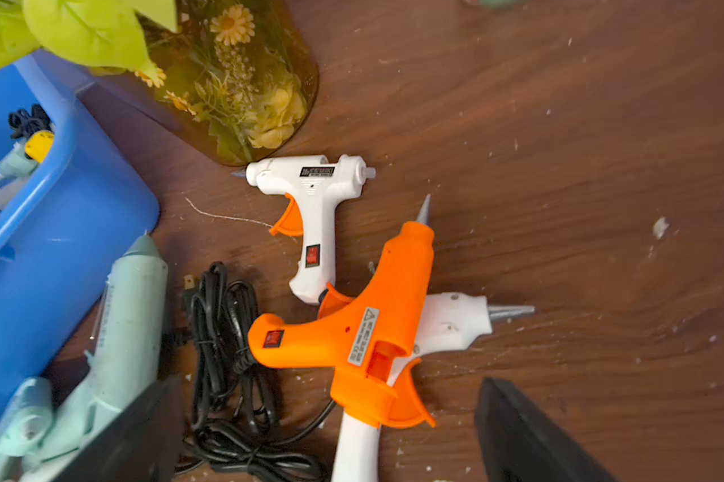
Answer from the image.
To reach the orange glue gun at column 376, row 316, the hand has to go right.
The photo places the orange glue gun at column 376, row 316 at a depth of 20.3 centimeters.
